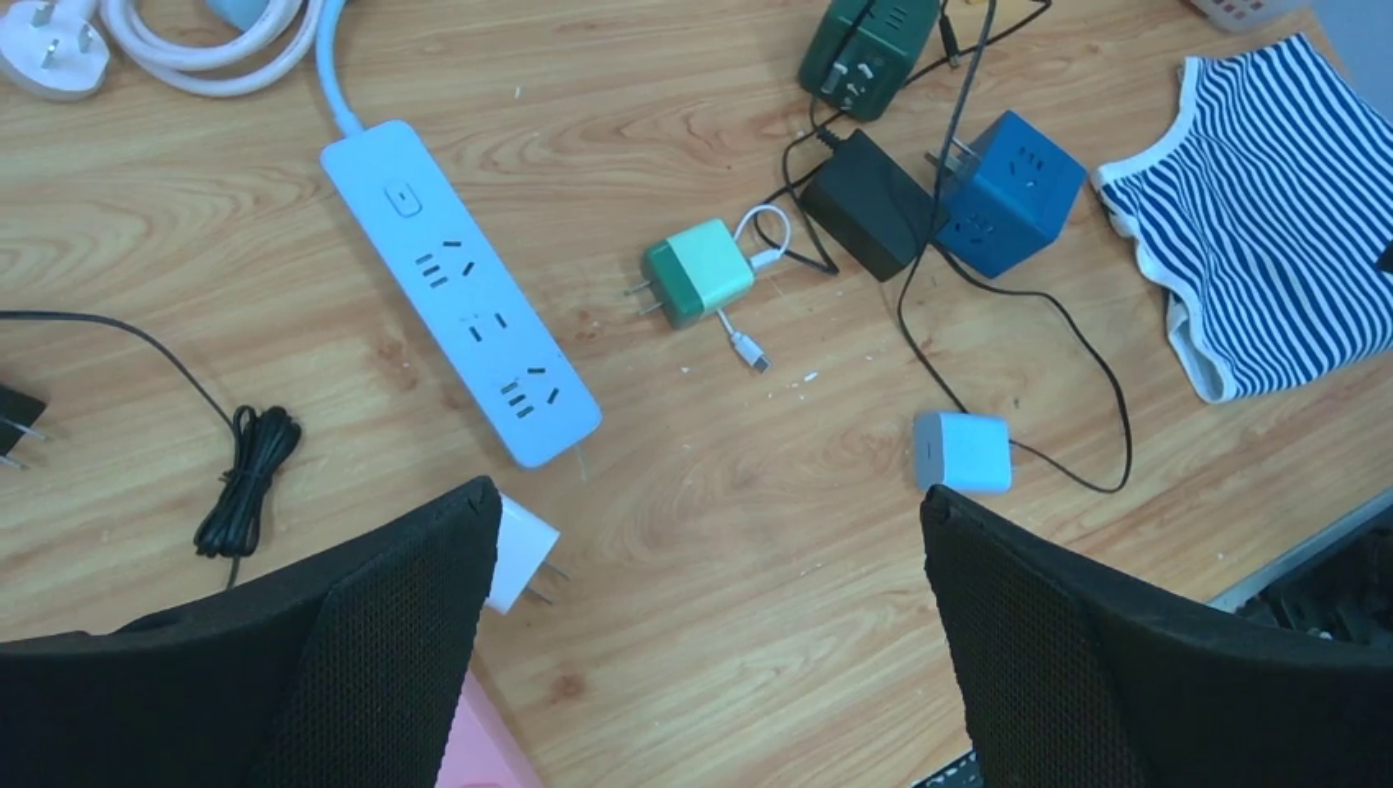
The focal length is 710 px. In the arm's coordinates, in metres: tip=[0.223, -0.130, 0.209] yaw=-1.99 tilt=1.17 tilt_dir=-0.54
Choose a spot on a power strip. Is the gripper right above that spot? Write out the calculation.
Power strip: at (539, 406)
Going straight down, the gripper lands at: (597, 553)
Offset right in the picture ≈ -0.033 m
Offset up in the picture ≈ 0.061 m
Picture right, in the arm's axes = (cos(yaw), sin(yaw)) = (cos(-1.99), sin(-1.99)) = (-0.407, -0.913)
Picture up, in the arm's axes = (-sin(yaw), cos(yaw)) = (0.913, -0.407)
Move = offset right × picture right + offset up × picture up = -0.033 × (-0.407, -0.913) + 0.061 × (0.913, -0.407) = (0.069, 0.005) m
Target = tip + move = (0.223, -0.130) + (0.069, 0.005) = (0.292, -0.125) m
Length of the move = √(0.069² + 0.005²) = 0.069 m
Lined up (within 0.02 m)? 0.069 ≥ 0.02, so no
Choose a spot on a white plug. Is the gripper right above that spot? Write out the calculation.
White plug: at (55, 56)
Going straight down, the gripper lands at: (597, 553)
Offset right in the picture ≈ -0.246 m
Offset up in the picture ≈ 0.197 m
Picture right, in the arm's axes = (cos(yaw), sin(yaw)) = (cos(-1.99), sin(-1.99)) = (-0.407, -0.913)
Picture up, in the arm's axes = (-sin(yaw), cos(yaw)) = (0.913, -0.407)
Move = offset right × picture right + offset up × picture up = -0.246 × (-0.407, -0.913) + 0.197 × (0.913, -0.407) = (0.280, 0.144) m
Target = tip + move = (0.223, -0.130) + (0.280, 0.144) = (0.503, 0.014) m
Length of the move = √(0.280² + 0.144²) = 0.315 m
Lined up (within 0.02 m)? 0.315 ≥ 0.02, so no
